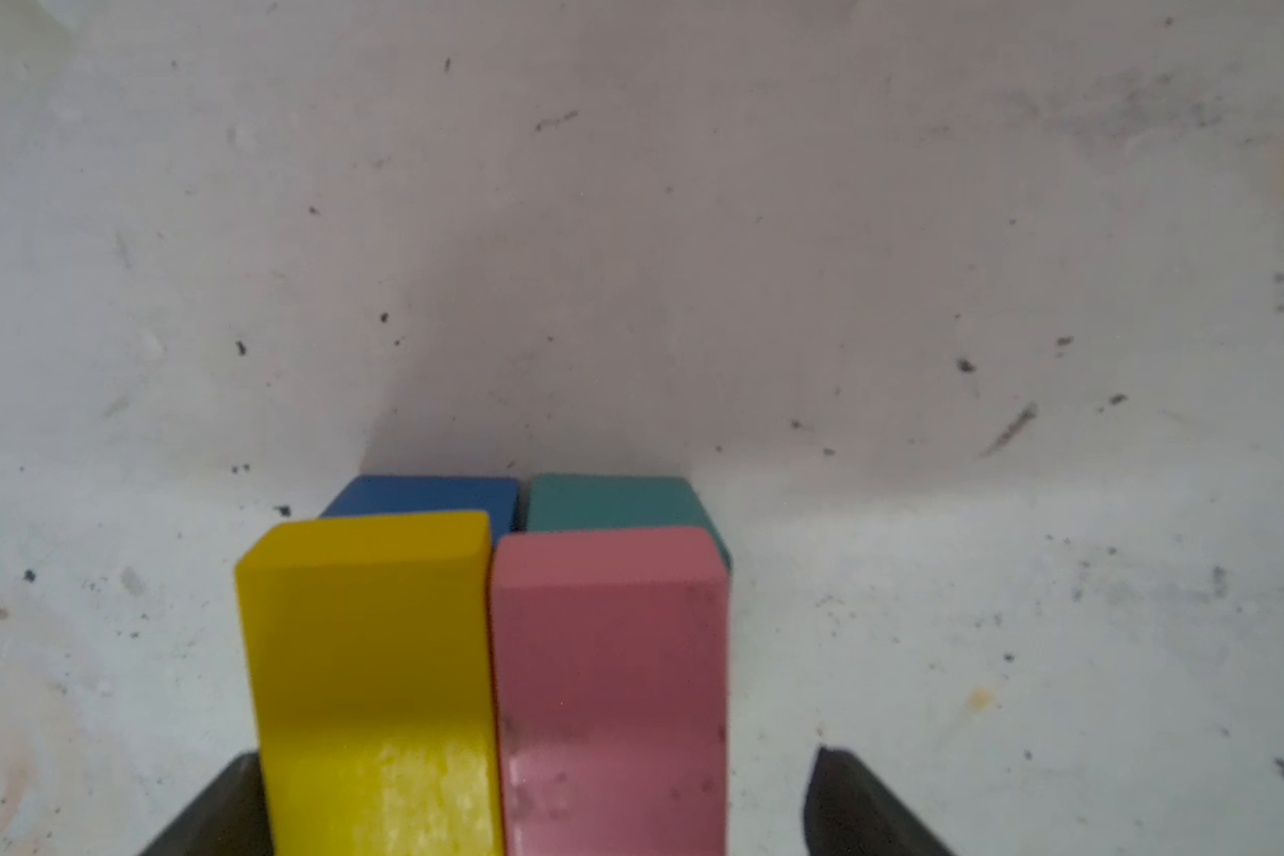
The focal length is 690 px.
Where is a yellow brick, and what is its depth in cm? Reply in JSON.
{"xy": [367, 590], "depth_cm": 8.2}
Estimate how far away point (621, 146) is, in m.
0.114
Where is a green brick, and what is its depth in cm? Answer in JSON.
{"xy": [578, 493], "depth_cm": 11.7}
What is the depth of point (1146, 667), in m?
0.131
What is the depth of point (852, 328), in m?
0.120
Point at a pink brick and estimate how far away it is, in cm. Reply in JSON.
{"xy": [611, 607], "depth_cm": 8.2}
